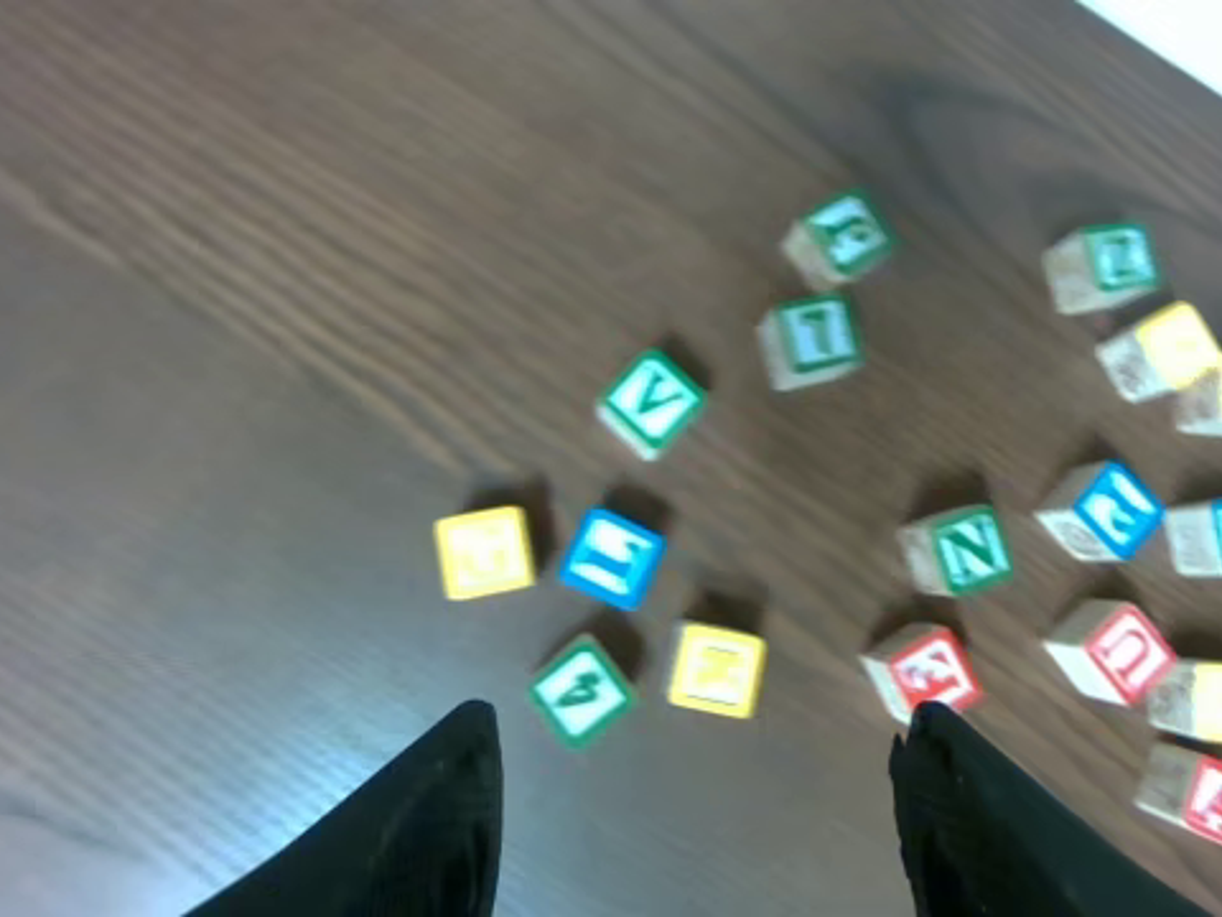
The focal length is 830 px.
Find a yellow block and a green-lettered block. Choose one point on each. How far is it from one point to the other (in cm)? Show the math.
Yellow block: at (487, 559), depth ≈ 30.5 cm
Green-lettered block: at (581, 696), depth ≈ 30.1 cm
Offset in the image plane ≈ 6.1 cm
Depth offset = 30.5 - 30.1 = 0.4 cm
Straight-line distance = √(offset in the image plane² + depth offset²) = √(6.1² + 0.4²) = 6.1 cm
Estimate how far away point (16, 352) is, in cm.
32.0
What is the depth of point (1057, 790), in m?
0.349
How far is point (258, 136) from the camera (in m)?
0.343
